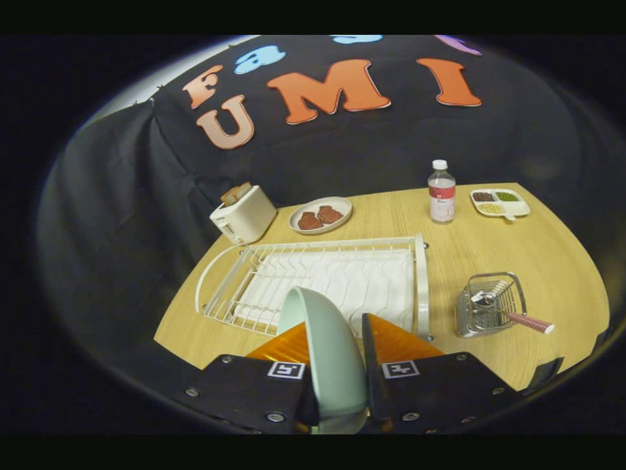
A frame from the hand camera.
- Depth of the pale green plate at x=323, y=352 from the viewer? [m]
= 0.084
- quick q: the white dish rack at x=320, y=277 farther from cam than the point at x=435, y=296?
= Yes
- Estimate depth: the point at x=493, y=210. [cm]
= 40.7
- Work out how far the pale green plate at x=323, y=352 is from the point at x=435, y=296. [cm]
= 33.9
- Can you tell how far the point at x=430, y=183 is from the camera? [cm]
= 40.7
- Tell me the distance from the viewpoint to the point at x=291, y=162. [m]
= 0.684
